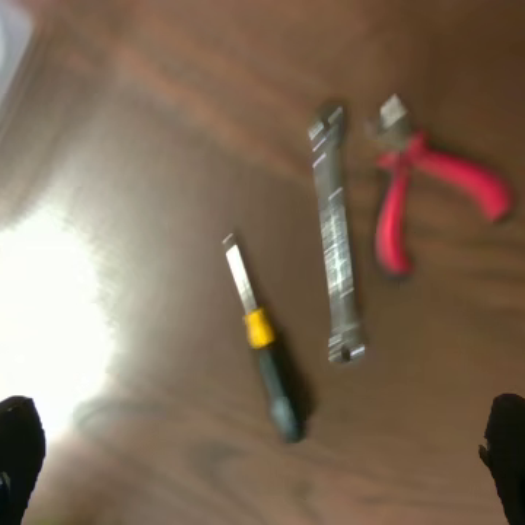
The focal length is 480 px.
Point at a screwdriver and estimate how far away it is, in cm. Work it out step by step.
Pixel: (261, 334)
Endpoints: (231, 234), (293, 441)
Apparent span = √((293 − 231)² + (441 − 234)²) = 216 px
True span ≈ 14.8 cm
Distance from the camera = focal length × true span ÷ apparent span = 480 × 14.8 ÷ 216 = 32.9 cm
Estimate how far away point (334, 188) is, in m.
0.293
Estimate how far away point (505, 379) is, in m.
0.336
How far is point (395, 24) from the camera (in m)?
0.267
